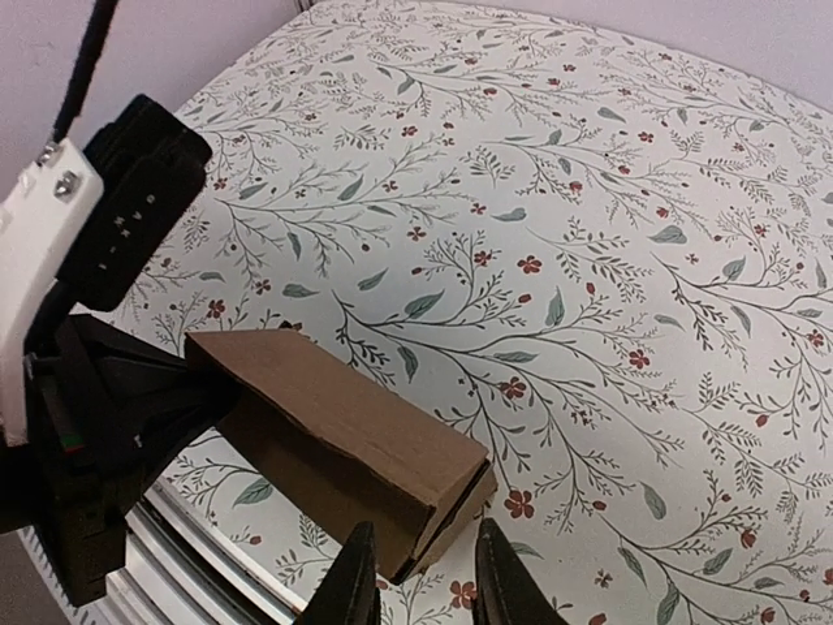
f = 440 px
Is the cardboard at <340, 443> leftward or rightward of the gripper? Left!
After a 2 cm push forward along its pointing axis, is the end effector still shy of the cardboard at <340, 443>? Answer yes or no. Yes.
